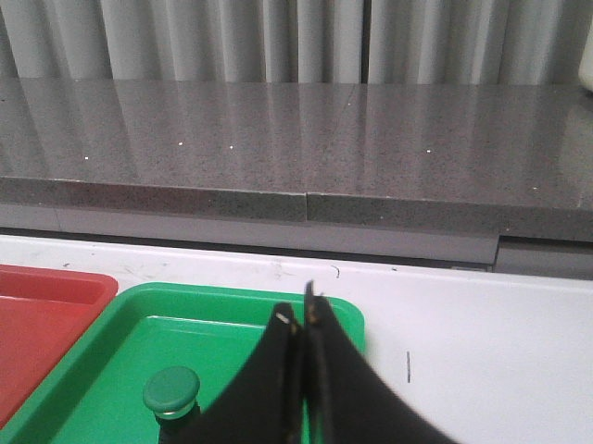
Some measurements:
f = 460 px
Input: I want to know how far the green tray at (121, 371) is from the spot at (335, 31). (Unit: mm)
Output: About 833 mm, straight-line.
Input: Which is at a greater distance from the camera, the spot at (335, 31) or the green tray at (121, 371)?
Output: My answer is the spot at (335, 31).
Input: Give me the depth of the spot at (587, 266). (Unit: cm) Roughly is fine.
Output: That's 53 cm.
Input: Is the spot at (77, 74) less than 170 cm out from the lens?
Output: Yes.
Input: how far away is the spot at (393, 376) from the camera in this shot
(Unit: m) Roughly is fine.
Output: 0.42 m.
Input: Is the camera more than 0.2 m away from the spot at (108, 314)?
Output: Yes.
